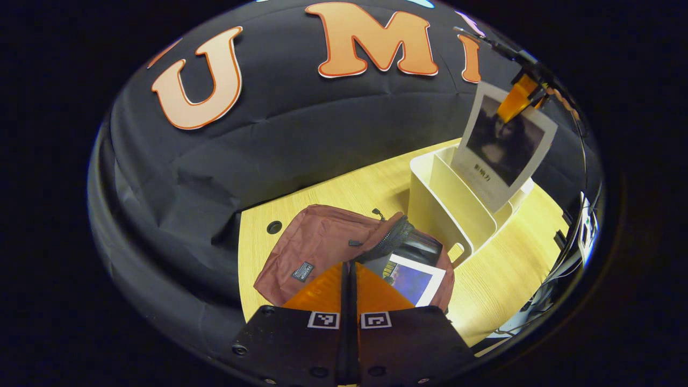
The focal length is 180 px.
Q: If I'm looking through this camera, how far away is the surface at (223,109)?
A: It's about 0.276 m away.
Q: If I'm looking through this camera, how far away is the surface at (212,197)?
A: It's about 0.456 m away.
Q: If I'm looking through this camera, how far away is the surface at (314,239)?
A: It's about 0.362 m away.
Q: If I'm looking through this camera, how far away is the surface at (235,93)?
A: It's about 0.258 m away.
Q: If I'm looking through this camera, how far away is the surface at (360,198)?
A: It's about 0.551 m away.
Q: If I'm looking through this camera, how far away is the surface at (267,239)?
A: It's about 0.484 m away.
